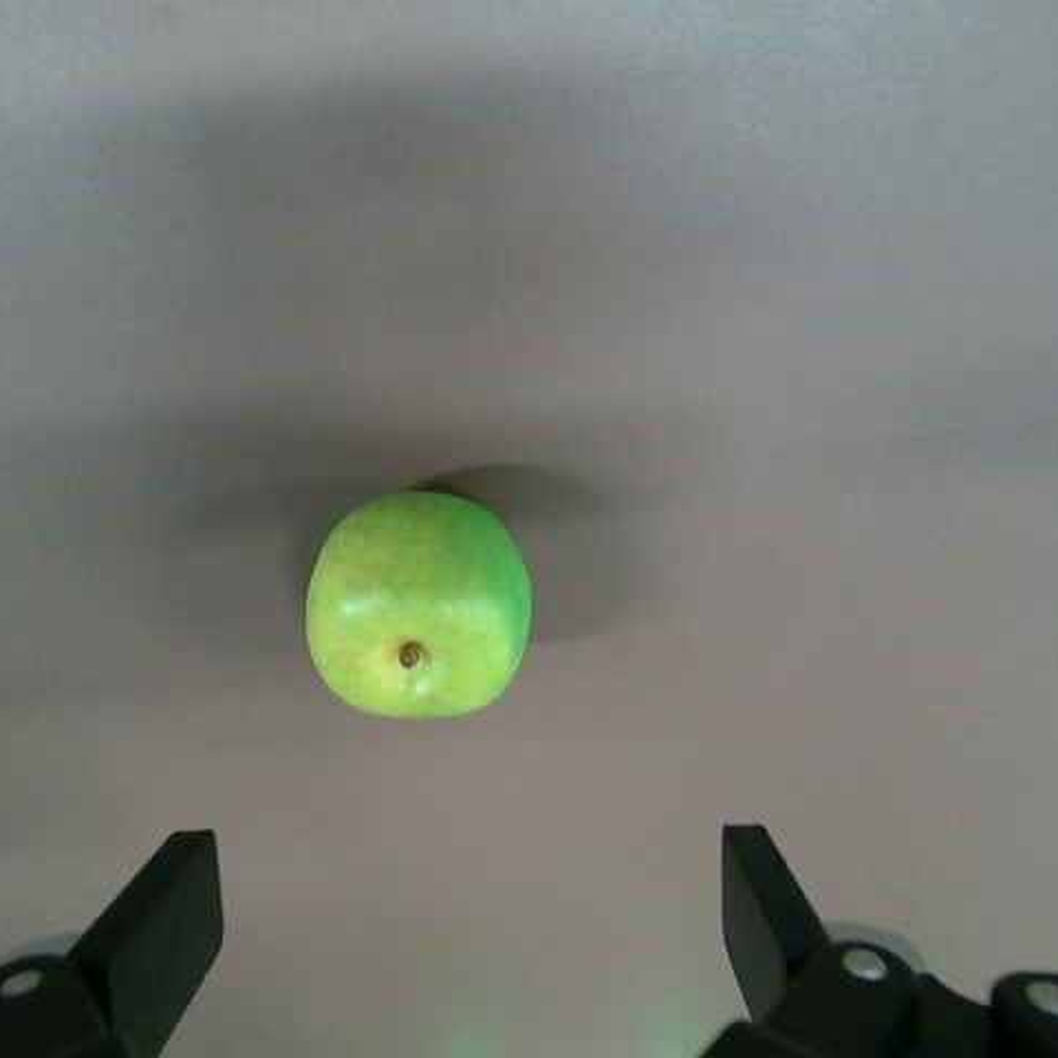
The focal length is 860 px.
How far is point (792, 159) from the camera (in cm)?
26.6
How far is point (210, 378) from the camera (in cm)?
31.1
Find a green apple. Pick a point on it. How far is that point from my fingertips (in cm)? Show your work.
Where the fingertips would meet: pixel (471, 843), depth ≈ 16.4 cm
Green apple: pixel (422, 585), depth ≈ 28.2 cm
Ahead = object depth - fingertip depth = 28.2 - 16.4 = 11.8 cm
Right of the fingertips ≈ -2.4 cm
Down from the fingertips ≈ -4.2 cm
Straight-line distance = √(ahead² + right² + down²) = √(11.8² + (-2.4)² + (-4.2)²) = 12.8 cm
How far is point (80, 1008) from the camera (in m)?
0.099
